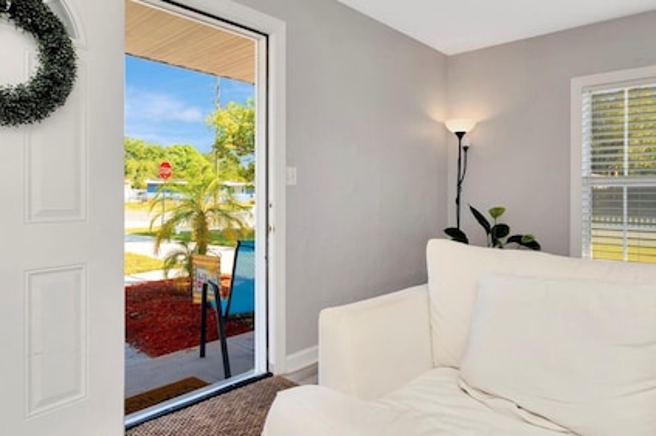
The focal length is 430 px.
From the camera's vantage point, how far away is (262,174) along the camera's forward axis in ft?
8.50

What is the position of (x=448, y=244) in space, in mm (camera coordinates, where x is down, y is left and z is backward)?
(102, -488, -1757)

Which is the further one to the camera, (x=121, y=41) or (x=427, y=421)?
(x=121, y=41)

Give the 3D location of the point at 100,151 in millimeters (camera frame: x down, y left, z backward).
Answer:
(-282, 953, -1767)

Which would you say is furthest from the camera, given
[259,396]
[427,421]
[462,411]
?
[259,396]

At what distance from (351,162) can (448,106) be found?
1.59 metres

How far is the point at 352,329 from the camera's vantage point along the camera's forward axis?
1426 millimetres

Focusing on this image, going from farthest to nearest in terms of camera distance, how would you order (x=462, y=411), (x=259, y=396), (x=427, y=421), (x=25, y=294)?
(x=259, y=396)
(x=25, y=294)
(x=462, y=411)
(x=427, y=421)

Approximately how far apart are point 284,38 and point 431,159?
6.39 ft

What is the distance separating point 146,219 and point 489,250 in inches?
114

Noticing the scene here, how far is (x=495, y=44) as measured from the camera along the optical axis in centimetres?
378

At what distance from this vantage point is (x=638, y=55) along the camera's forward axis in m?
3.16

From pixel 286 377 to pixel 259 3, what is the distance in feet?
7.20

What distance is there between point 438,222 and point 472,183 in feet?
1.58

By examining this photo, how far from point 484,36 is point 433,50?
48 cm

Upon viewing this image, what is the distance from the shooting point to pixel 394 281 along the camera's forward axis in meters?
3.56

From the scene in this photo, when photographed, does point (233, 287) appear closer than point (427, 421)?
No

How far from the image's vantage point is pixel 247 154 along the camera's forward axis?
3.63 meters

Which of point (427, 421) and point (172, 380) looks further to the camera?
point (172, 380)

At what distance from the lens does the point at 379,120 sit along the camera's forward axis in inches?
132

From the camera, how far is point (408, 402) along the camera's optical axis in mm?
1403

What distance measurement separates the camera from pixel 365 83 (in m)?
3.20

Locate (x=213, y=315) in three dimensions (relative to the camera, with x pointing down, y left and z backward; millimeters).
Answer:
(820, 976, -3689)
